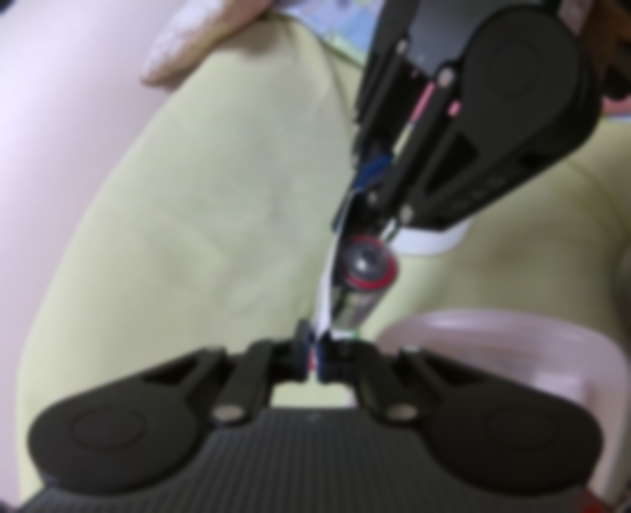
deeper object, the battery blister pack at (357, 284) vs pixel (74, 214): pixel (74, 214)
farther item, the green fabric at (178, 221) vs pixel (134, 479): the green fabric at (178, 221)
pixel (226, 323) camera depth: 35.6 cm
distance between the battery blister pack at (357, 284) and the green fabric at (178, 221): 28.4 cm
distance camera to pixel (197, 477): 3.7 cm
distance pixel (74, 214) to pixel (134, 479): 63.4 cm
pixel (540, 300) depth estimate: 30.4 cm
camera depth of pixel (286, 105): 37.0 cm
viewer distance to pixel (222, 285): 35.3 cm
